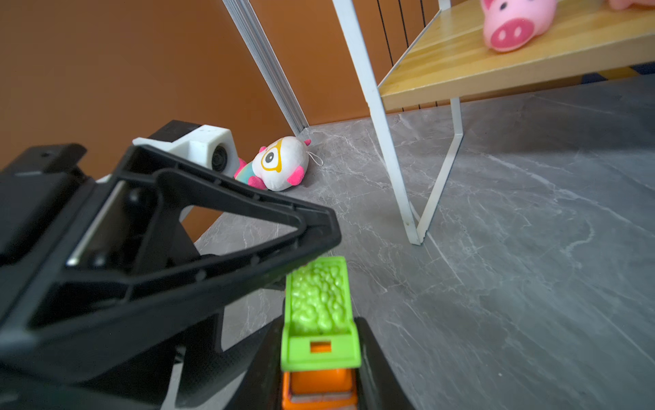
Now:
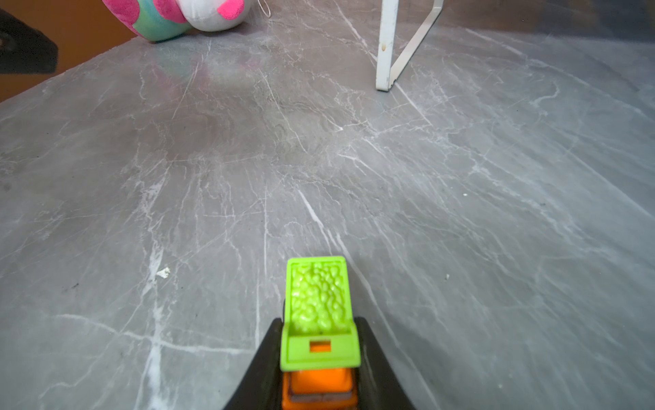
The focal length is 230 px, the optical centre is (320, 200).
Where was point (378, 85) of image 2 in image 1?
[411, 241]
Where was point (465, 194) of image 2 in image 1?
[499, 373]
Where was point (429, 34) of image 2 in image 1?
[454, 168]
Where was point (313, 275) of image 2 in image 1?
moved
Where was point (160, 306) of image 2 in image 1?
out of view
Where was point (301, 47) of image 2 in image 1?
[348, 196]
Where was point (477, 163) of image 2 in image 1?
[510, 335]
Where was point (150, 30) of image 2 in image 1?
hidden
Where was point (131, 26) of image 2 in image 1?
hidden
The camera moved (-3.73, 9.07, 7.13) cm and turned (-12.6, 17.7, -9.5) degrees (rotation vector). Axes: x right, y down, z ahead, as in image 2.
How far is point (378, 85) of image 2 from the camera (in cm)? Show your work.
Match in image 1: (411, 241)
Lens distortion: small, but non-square pixels can throw off triangulation
Depth ≈ 20.7 cm
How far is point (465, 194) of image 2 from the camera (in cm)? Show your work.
Match in image 1: (499, 373)
Lens distortion: small, but non-square pixels can throw off triangulation
Depth ≈ 14.0 cm
